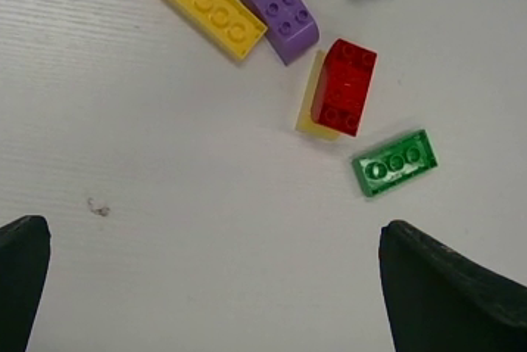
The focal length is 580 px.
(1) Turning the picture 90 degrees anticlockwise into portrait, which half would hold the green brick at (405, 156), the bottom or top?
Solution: top
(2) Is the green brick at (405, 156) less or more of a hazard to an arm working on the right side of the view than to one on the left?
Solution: more
